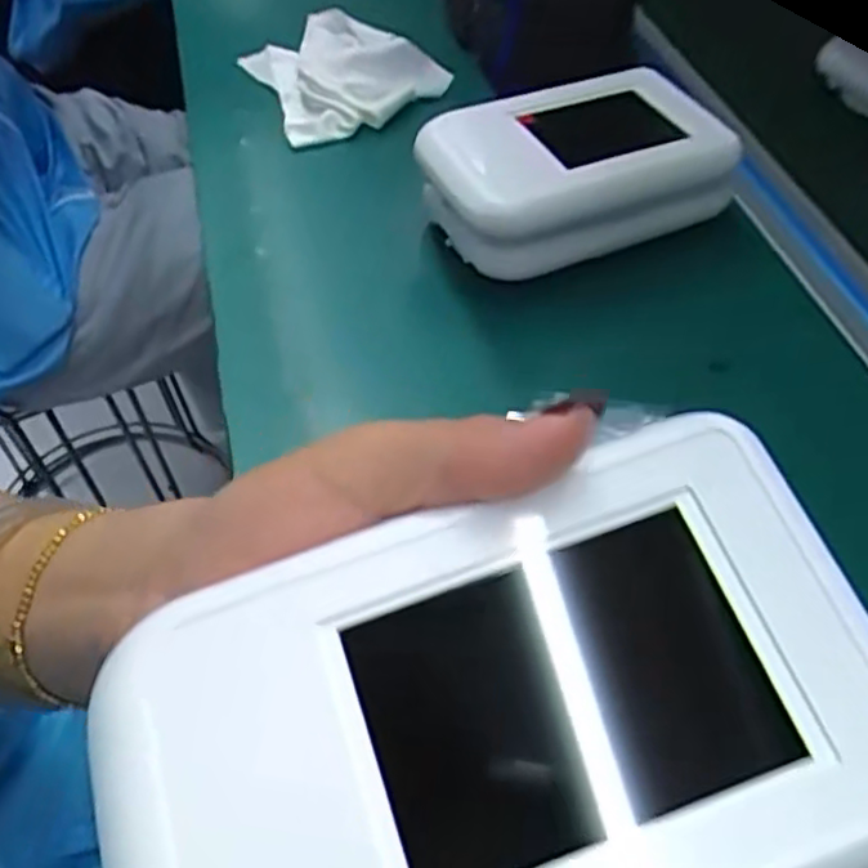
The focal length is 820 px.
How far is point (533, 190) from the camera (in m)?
0.400
